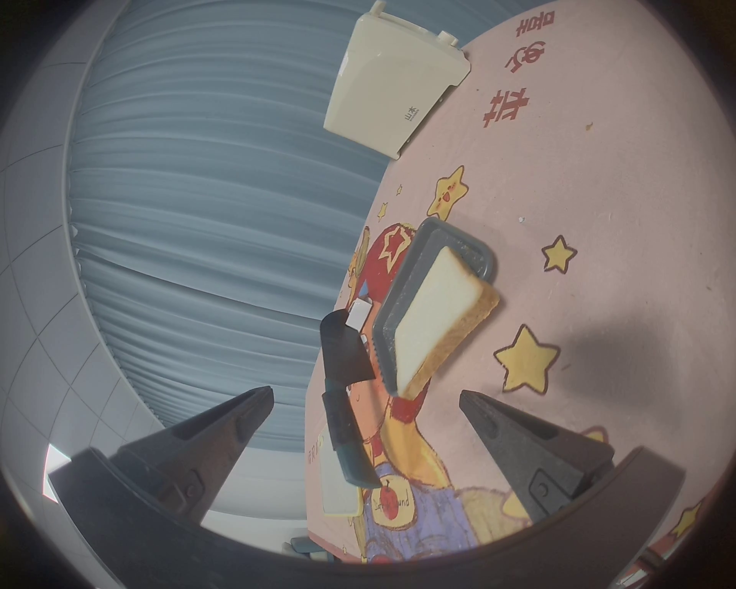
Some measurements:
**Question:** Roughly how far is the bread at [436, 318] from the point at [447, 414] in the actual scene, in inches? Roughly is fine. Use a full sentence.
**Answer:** The Euclidean distance from the bread at [436, 318] to the point at [447, 414] measures 3 in.

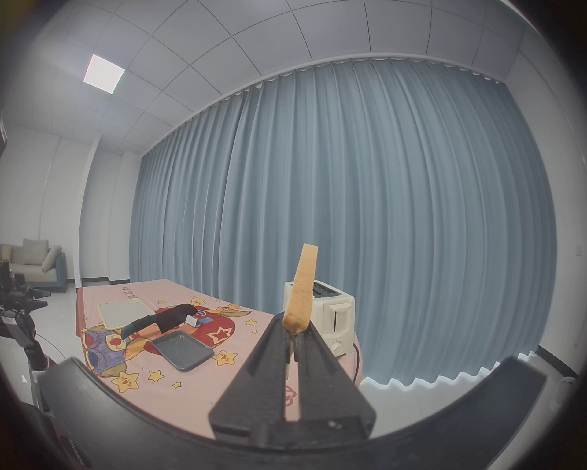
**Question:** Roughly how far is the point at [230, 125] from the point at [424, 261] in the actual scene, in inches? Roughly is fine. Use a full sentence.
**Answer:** The Euclidean distance from the point at [230, 125] to the point at [424, 261] measures 83 in.

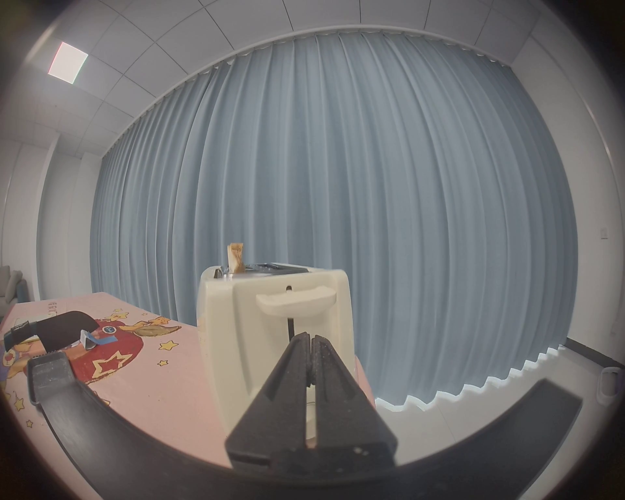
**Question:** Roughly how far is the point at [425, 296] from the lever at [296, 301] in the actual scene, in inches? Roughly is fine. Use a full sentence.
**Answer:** The Euclidean distance from the point at [425, 296] to the lever at [296, 301] measures 32 in.

